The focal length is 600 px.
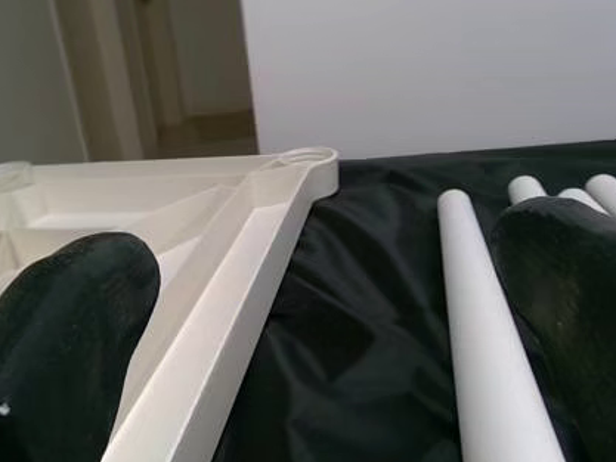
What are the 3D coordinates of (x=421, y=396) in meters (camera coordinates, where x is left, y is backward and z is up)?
(-0.049, -0.265, -0.071)

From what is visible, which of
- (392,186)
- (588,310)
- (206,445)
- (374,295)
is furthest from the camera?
(392,186)

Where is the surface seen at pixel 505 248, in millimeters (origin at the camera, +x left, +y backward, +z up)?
(-33, -101, -3)

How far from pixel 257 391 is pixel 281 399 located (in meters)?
0.013

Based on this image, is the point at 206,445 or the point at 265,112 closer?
the point at 206,445

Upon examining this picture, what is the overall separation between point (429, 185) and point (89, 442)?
0.494 m

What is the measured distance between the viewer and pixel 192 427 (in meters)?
0.229

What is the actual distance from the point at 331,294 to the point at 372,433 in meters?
0.124

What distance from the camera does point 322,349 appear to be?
0.305m

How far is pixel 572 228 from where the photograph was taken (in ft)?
0.280

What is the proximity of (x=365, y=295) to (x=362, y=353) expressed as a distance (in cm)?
6.5

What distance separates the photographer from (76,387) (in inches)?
2.73

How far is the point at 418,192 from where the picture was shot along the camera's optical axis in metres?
0.536

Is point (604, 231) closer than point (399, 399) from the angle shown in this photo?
Yes

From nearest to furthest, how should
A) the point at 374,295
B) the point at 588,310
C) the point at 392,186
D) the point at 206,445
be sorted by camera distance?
the point at 588,310 < the point at 206,445 < the point at 374,295 < the point at 392,186

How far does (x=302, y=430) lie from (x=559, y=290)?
18.2 centimetres

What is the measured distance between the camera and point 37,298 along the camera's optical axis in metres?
0.070

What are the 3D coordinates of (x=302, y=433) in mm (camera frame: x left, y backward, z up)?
(3, -246, -81)

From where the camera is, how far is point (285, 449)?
23.8 cm

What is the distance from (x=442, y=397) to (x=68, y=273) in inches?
8.56

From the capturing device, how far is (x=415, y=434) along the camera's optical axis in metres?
0.244

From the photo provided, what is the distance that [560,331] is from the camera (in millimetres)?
86

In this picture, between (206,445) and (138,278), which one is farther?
(206,445)
